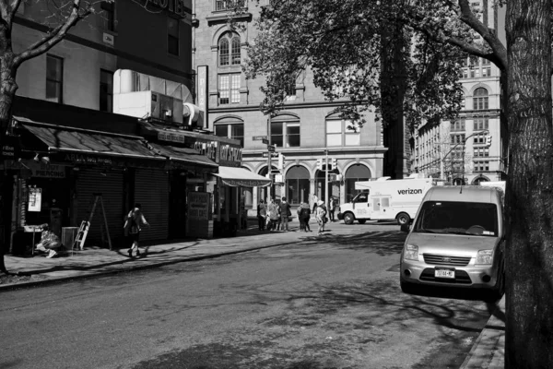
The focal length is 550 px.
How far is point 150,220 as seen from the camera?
2152 centimetres

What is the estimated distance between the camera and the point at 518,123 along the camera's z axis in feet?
13.4

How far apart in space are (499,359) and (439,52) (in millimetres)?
14233

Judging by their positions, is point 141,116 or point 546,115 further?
point 141,116

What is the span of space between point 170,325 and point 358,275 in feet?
19.6

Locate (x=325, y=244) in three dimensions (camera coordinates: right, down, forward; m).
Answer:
(1.97, 2.37, 21.89)

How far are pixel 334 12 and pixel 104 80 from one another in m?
9.35

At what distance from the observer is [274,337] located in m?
6.89

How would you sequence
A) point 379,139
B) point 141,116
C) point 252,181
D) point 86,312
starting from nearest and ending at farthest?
point 86,312
point 141,116
point 252,181
point 379,139

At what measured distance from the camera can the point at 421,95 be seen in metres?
19.0

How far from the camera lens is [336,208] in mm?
48062

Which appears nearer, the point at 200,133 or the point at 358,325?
the point at 358,325

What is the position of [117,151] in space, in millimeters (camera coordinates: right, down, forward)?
(-5018, -1033, 17328)

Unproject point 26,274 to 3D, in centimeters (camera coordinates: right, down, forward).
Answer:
(-558, 200, 1224)

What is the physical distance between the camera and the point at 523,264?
3.88 metres

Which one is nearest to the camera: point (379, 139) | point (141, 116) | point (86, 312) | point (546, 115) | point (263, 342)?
point (546, 115)

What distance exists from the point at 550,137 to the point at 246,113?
5065 cm

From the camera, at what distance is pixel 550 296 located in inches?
150

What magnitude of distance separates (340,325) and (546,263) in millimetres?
4142

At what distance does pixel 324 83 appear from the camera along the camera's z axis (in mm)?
18547

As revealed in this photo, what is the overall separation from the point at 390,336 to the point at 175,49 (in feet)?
65.4

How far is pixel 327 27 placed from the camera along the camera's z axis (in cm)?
1623
